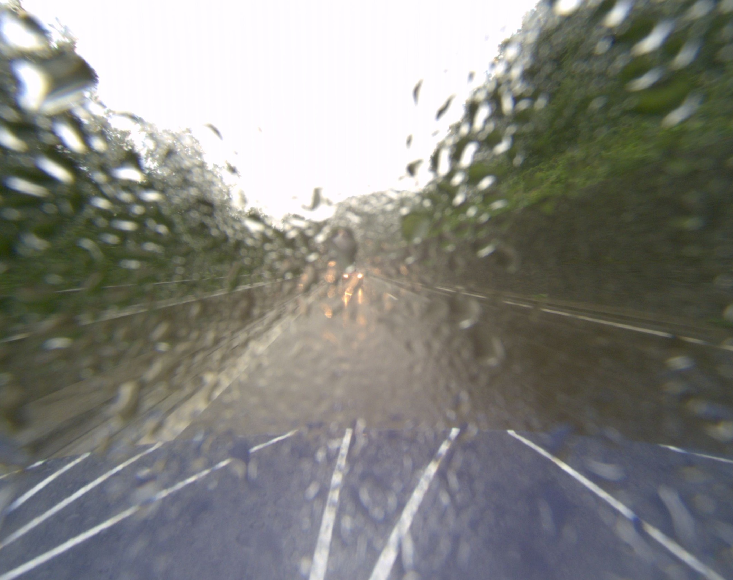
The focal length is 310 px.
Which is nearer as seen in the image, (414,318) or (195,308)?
(195,308)

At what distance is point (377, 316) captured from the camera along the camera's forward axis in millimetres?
9974

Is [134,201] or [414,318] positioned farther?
[134,201]

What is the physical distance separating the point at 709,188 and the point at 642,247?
189 cm

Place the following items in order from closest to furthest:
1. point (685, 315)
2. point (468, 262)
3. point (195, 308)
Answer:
point (195, 308)
point (685, 315)
point (468, 262)

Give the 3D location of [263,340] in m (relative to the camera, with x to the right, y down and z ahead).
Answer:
(-2.41, 1.15, 7.20)

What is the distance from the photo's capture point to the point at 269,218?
68096 millimetres

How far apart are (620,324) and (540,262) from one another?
5827 millimetres

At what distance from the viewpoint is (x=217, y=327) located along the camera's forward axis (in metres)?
7.79

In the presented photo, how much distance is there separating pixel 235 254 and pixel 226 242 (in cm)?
293

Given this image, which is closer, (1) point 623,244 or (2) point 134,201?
(1) point 623,244

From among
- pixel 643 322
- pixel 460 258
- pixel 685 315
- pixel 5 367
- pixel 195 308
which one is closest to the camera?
pixel 5 367

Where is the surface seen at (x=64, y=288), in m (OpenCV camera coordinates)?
(-8.55, -0.06, 8.43)

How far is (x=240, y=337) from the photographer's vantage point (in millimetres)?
7260

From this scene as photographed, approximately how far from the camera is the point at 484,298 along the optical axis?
15.6 m

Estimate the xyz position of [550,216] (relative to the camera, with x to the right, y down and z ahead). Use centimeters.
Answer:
(802, -325, 1415)

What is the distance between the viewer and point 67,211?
1848 centimetres

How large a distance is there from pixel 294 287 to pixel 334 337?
12532 mm

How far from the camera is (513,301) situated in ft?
44.6

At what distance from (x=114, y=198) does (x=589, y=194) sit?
31319 millimetres

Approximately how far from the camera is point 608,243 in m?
10.6

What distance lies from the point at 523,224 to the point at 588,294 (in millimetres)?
6606

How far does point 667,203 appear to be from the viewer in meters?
9.01
